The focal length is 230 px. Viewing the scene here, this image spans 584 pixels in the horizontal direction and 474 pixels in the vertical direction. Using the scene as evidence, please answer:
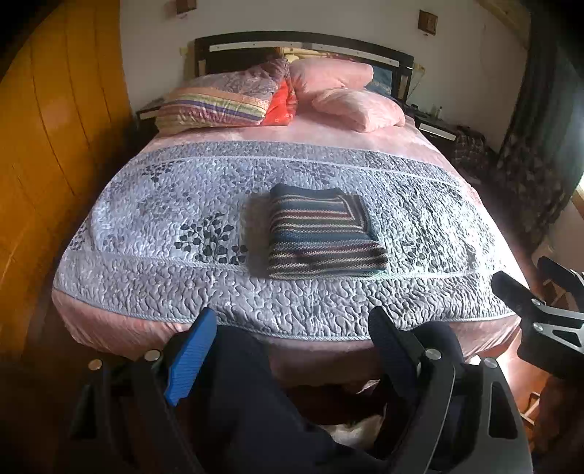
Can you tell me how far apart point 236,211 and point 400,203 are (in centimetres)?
52.0

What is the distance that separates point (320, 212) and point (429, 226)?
0.383 metres

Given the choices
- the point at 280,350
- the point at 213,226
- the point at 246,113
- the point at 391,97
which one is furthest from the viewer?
the point at 391,97

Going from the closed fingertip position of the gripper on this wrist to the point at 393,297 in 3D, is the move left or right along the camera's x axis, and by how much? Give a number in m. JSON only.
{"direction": "right", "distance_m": 0.224}

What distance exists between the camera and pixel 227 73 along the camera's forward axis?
34.76 inches

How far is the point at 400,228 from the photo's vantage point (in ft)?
1.999

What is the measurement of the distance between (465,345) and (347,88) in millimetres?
1393

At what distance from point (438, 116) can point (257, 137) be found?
1963 mm

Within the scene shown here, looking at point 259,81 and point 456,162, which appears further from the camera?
point 456,162

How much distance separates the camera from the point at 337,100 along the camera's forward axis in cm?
101.4

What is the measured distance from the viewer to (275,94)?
94.3cm

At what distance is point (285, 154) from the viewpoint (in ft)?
2.619

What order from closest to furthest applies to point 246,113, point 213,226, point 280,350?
point 280,350 → point 213,226 → point 246,113

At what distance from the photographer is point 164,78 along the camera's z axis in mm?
1369

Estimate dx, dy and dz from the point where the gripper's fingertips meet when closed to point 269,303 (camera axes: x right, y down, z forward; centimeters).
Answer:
(-4.8, 7.6, 30.3)

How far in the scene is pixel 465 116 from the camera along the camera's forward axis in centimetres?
150.2

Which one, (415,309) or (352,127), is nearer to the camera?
(415,309)

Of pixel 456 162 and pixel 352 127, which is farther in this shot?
pixel 456 162

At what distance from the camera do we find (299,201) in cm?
54.4

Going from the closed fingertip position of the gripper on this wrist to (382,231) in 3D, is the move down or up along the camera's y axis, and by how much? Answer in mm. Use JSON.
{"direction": "up", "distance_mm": 80}

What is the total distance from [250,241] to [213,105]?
0.724m

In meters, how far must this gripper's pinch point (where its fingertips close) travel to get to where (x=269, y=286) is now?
0.343

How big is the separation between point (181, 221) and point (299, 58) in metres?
1.182

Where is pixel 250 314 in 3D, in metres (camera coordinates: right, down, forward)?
(-0.081, 0.126, 0.405)

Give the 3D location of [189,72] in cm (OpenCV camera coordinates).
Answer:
(-92.0, -154.7, 137.8)

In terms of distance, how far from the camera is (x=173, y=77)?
4.528 feet

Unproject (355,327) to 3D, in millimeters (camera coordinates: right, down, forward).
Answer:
(121, 158, 412)
